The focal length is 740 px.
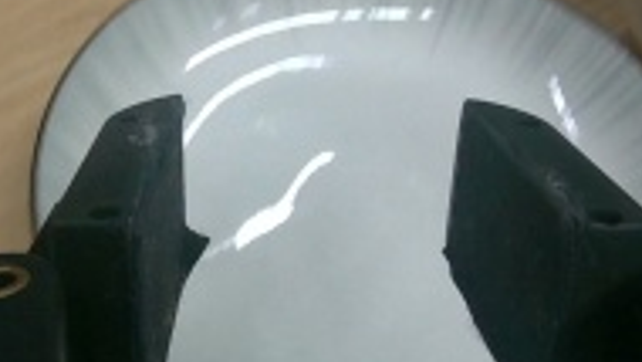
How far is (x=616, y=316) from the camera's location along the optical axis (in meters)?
0.07

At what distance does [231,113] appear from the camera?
0.740 ft

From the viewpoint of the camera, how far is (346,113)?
0.23 m

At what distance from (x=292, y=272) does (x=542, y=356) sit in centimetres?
13.4

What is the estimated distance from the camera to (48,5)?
26.1cm

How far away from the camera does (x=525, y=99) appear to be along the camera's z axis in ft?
0.79

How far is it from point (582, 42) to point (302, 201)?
0.331 ft

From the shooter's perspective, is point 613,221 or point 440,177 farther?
point 440,177

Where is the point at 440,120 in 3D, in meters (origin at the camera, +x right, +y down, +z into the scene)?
(0.038, -0.020, 0.238)

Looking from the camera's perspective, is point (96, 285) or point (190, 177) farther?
point (190, 177)

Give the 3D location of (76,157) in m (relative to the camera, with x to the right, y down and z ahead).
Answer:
(-0.063, -0.006, 0.185)

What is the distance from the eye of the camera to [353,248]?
0.683ft

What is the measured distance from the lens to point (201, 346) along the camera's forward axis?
0.18 meters

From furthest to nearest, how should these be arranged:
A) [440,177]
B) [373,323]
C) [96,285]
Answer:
[440,177]
[373,323]
[96,285]

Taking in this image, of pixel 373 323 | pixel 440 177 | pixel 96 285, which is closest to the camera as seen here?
pixel 96 285

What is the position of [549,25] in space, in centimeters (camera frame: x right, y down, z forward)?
(7.2, -4.9, 23.7)

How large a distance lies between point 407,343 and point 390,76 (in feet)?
0.30

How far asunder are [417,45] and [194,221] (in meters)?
0.10

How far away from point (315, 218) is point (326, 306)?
2.7cm

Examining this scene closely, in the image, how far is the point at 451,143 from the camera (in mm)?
234

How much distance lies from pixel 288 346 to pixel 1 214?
0.309 ft

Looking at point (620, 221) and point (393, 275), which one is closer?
point (620, 221)

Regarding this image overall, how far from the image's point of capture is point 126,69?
8.17 inches
